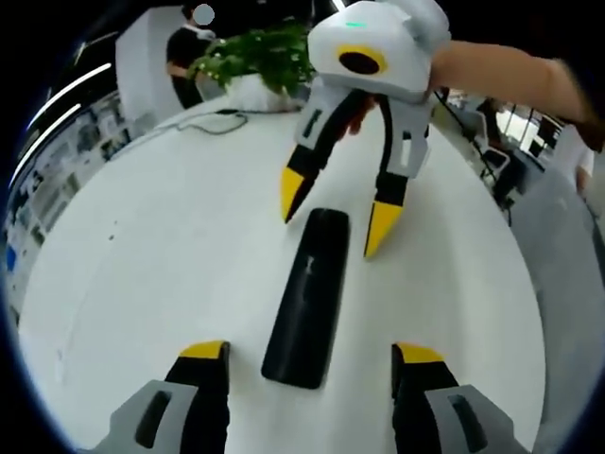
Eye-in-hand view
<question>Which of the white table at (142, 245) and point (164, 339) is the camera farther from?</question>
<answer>The white table at (142, 245) is the more distant one.</answer>
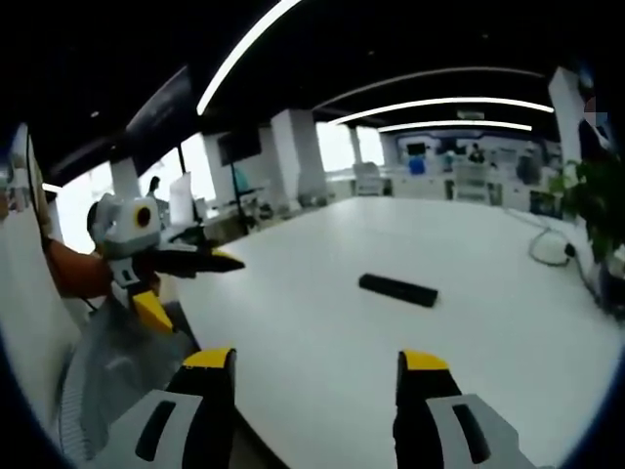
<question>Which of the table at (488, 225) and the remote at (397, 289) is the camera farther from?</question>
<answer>The table is the more distant one.</answer>
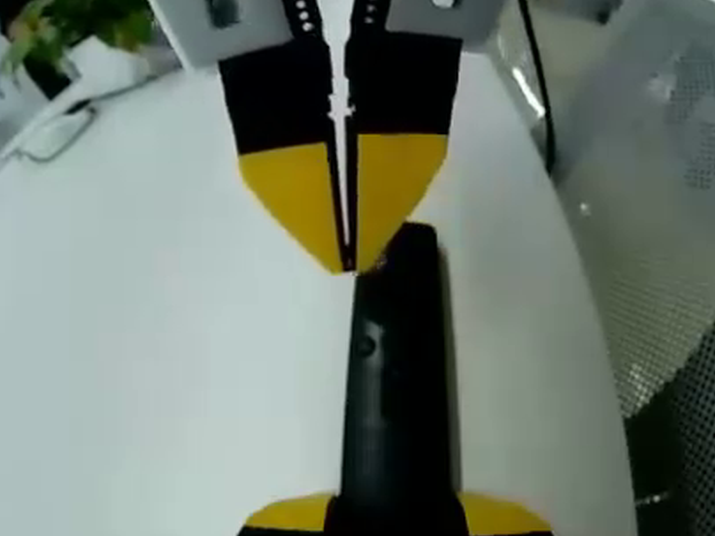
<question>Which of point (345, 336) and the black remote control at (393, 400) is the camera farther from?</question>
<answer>Point (345, 336) is the more distant one.</answer>
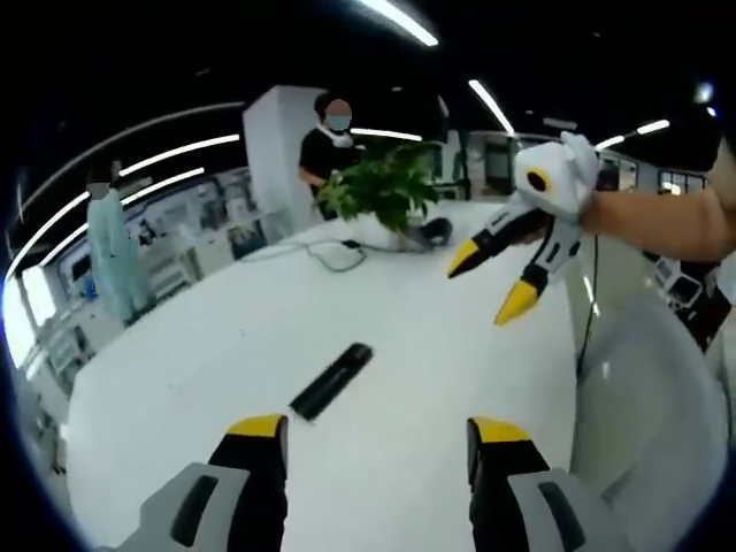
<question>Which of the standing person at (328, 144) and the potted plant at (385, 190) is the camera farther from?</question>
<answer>The standing person is the more distant one.</answer>
